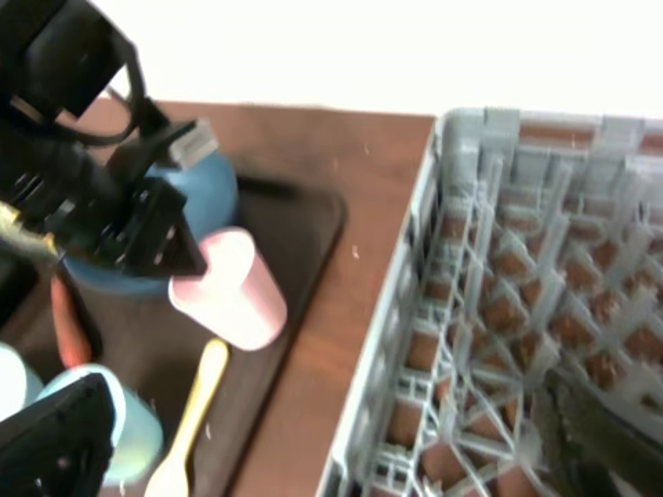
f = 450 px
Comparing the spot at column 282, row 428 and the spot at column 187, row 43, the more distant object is the spot at column 187, row 43.
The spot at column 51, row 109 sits 0.25 m from the camera.
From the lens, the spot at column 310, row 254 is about 0.47 m away.
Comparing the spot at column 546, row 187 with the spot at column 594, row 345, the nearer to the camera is the spot at column 594, row 345.
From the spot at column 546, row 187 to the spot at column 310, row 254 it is 0.25 m.
